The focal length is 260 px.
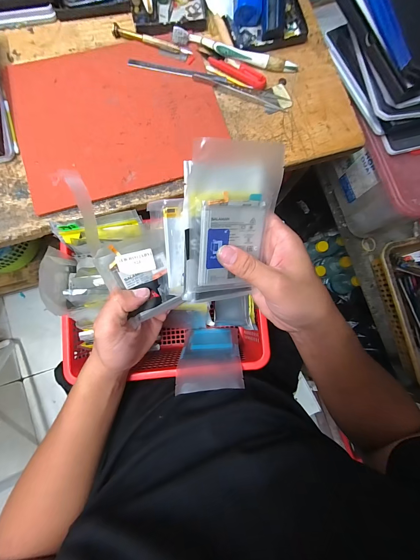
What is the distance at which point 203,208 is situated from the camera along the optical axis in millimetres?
230

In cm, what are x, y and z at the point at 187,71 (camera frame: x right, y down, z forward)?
(-2.9, -27.3, 34.6)

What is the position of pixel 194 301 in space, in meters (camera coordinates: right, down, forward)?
(-0.016, 0.022, 0.274)

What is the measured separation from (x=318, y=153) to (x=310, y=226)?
476 mm

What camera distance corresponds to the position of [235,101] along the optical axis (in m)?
0.350

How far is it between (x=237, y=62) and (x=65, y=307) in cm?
38.6

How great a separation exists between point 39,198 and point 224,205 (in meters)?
0.230

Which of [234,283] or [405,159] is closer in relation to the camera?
[234,283]

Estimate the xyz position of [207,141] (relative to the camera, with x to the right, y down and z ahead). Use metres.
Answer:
(-0.002, -0.103, 0.198)

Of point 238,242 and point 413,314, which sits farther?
point 413,314

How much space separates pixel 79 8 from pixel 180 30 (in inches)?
5.39

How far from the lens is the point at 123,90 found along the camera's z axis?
1.104ft

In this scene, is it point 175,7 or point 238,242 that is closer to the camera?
point 238,242

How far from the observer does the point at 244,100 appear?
1.150 ft

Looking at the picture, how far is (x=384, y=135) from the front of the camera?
371 mm

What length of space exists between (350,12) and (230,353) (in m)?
0.460

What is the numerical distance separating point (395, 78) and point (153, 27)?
307mm

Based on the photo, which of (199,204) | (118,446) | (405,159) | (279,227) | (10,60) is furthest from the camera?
(405,159)

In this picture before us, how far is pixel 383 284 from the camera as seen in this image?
1.583 feet

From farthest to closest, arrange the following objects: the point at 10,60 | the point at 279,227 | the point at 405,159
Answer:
the point at 405,159
the point at 10,60
the point at 279,227

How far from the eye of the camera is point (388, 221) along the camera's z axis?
0.448m

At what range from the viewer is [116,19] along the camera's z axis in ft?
1.142

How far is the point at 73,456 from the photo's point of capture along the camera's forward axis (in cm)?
28.2
